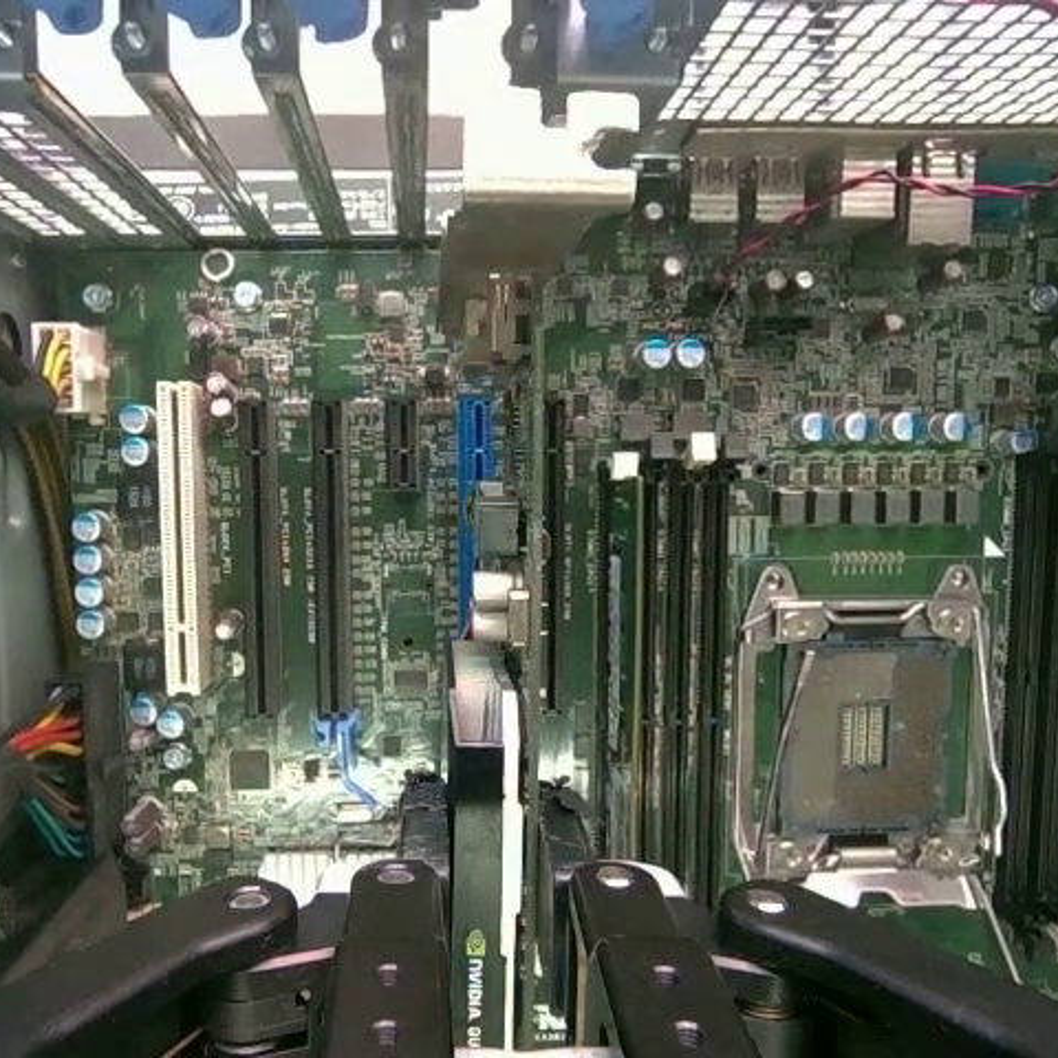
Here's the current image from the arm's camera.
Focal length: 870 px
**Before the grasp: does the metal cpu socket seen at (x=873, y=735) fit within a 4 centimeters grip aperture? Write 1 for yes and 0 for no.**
0

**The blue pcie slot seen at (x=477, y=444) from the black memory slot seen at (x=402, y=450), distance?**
2.1 centimeters

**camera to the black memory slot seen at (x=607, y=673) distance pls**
25.2 centimeters

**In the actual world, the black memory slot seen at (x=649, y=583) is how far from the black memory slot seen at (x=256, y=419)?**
12.0 centimeters

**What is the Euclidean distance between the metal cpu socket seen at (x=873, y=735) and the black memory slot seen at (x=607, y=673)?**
8.4 centimeters

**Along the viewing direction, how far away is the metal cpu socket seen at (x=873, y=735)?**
25.8 centimeters

